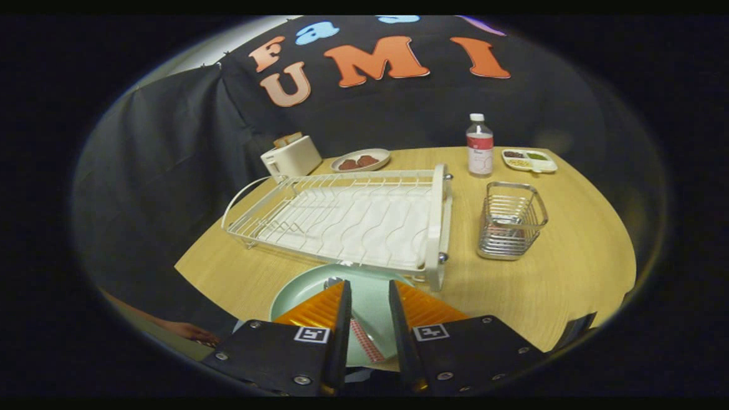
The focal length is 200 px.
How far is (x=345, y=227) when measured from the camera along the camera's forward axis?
0.395m

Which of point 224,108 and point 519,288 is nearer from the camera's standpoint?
point 519,288

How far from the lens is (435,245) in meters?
0.184

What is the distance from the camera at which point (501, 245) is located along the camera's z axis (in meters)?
0.217

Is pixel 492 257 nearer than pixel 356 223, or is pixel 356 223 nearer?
pixel 492 257

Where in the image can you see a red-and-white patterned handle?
(367, 341)

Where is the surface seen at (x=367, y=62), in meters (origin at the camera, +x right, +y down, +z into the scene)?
(0.017, -0.626, 0.595)

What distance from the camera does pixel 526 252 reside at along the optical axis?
223 mm

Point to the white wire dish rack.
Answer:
(342,216)

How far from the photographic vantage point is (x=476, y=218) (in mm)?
325

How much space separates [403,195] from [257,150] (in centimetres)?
101.3

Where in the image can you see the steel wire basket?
(511, 222)

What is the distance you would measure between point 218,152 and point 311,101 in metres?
0.638

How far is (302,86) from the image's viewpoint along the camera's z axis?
0.771m

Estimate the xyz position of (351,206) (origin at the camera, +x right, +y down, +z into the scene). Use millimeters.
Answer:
(-30, 4, 453)

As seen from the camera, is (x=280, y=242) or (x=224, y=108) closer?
(x=280, y=242)

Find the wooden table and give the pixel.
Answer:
(566,281)

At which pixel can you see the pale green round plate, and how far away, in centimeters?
(305, 290), 26.4 centimeters

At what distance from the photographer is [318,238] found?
0.392 metres

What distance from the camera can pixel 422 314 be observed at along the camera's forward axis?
0.304 ft

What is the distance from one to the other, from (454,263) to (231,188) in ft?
3.977

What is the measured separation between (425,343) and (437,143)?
0.771 metres
